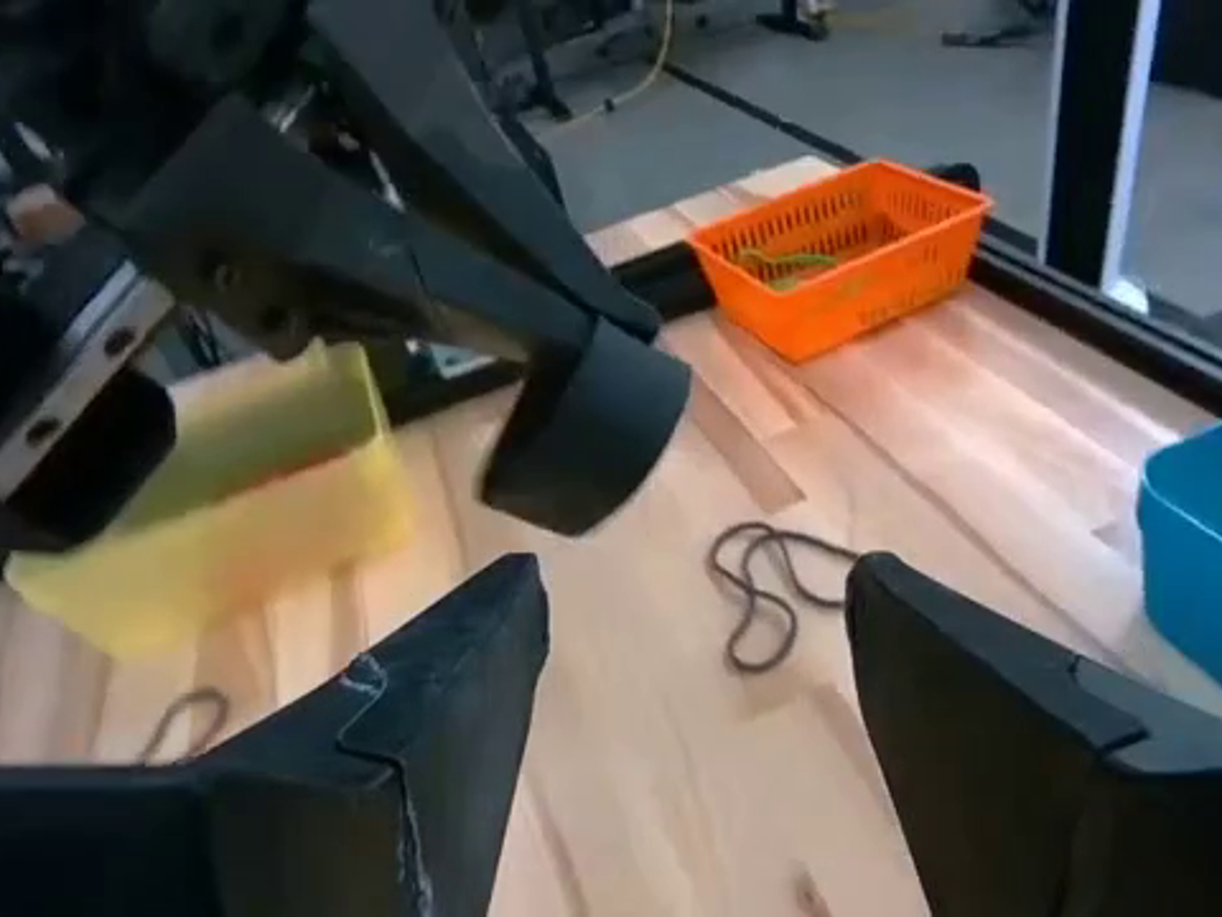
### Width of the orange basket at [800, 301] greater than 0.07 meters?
yes

